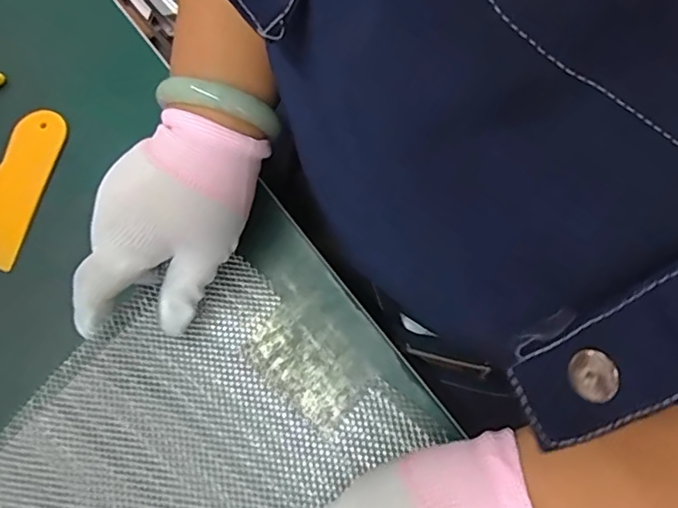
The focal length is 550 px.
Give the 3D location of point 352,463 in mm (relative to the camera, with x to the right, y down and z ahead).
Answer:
(9, 118, 319)

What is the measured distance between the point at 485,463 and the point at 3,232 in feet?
1.090

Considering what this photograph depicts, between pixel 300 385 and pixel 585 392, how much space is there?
209mm

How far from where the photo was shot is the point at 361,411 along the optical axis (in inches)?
12.83

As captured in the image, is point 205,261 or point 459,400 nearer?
point 205,261

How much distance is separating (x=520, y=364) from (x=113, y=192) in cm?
24.5

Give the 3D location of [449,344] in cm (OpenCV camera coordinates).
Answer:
(7.7, 6.1, 37.2)

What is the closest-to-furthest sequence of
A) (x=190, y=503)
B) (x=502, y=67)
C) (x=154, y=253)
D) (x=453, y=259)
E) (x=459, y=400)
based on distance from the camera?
1. (x=502, y=67)
2. (x=453, y=259)
3. (x=154, y=253)
4. (x=190, y=503)
5. (x=459, y=400)

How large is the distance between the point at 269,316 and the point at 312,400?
0.057 m

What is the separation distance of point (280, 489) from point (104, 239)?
171mm

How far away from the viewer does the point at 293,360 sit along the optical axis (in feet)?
1.116

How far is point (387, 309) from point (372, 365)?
69 millimetres

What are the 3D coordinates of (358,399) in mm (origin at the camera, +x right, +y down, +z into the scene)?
(13, 85, 328)

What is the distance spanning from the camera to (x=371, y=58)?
0.598 ft

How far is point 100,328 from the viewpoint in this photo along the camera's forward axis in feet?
1.101

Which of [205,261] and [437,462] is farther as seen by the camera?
[205,261]

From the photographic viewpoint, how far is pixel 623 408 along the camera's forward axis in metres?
0.146

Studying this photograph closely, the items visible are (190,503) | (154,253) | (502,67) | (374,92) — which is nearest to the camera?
(502,67)

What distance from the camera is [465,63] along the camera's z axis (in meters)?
0.155

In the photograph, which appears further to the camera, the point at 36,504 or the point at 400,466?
the point at 36,504

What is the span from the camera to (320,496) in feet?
1.045

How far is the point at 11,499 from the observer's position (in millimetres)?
342

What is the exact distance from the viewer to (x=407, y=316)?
0.397m
